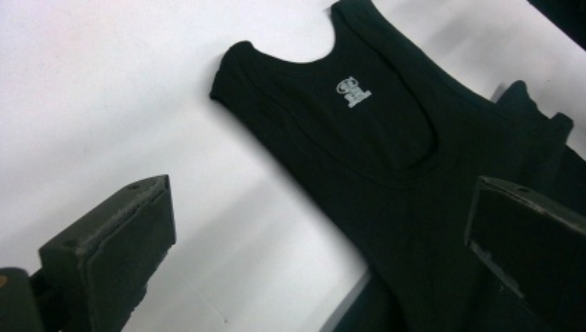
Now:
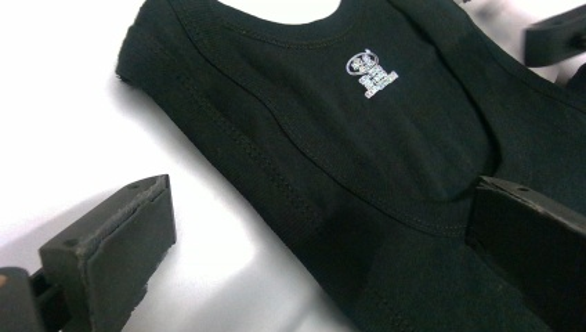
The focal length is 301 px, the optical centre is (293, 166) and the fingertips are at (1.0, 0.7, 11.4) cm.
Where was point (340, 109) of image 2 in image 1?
[333, 115]
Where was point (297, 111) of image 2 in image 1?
[306, 115]
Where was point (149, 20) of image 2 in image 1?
[227, 66]
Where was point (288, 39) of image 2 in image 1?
[300, 72]
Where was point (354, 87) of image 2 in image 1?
[341, 101]
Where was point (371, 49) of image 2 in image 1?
[353, 76]
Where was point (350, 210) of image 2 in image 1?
[337, 171]
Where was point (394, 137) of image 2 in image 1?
[367, 132]
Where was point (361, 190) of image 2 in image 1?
[344, 160]
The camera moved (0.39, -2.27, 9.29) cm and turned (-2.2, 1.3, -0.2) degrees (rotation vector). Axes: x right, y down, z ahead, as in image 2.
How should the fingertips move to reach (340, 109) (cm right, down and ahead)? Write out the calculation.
Match in image 1: (333, 115)
Lens distortion: small, but the point shifts too little to triangulate reliably
Depth by eye ≈ 14.1 cm
Right of the camera = (x - centre x) * depth / focal length = (340 - 293) * 14.1 / 301 = 2.2 cm
Down from the camera = (y - centre y) * depth / focal length = (109 - 166) * 14.1 / 301 = -2.7 cm
From the fingertips = (right, down, depth) - fingertips = (2.2, -2.7, 14.1) - (1.0, 0.7, 11.4) = (1.2, -3.4, 2.7) cm
Would closing now pinch that exact spot? no
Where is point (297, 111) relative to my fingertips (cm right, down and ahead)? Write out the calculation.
Match in image 1: (306, 115)
Lens distortion: small
With the camera's turn undone = (306, 115) rotated by (2.2, -1.3, 0.2) degrees = (299, 103)
Disparity in y = 103 - 111 = -8 px, too small to triangulate
Depth by eye ≈ 13.2 cm
Right of the camera = (x - centre x) * depth / focal length = (297 - 293) * 13.2 / 301 = 0.2 cm
Down from the camera = (y - centre y) * depth / focal length = (111 - 166) * 13.2 / 301 = -2.4 cm
From the fingertips = (right, down, depth) - fingertips = (0.2, -2.4, 13.2) - (1.0, 0.7, 11.4) = (-0.8, -3.1, 1.8) cm
Would closing now pinch that exact spot? no
